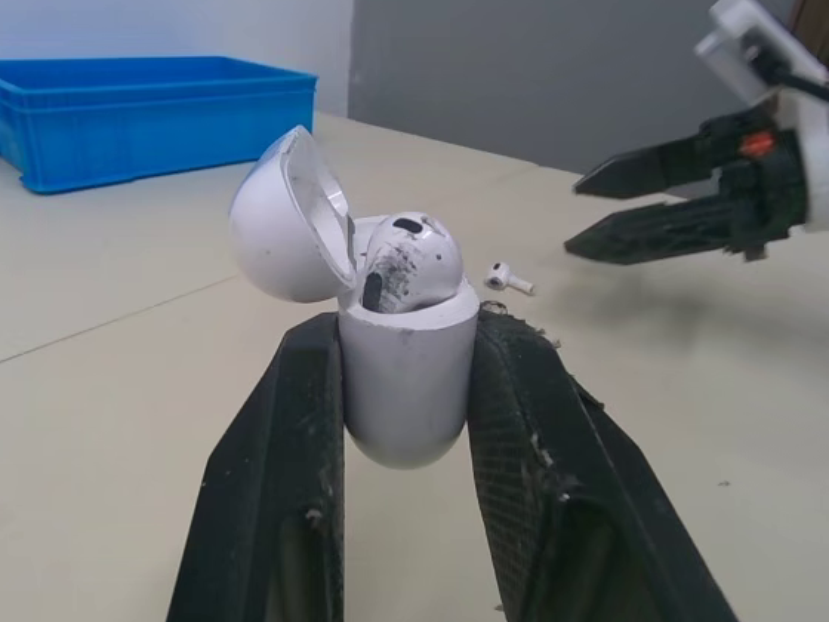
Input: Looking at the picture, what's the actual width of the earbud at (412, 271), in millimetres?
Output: approximately 14 millimeters
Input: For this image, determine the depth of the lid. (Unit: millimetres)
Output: approximately 74 millimeters
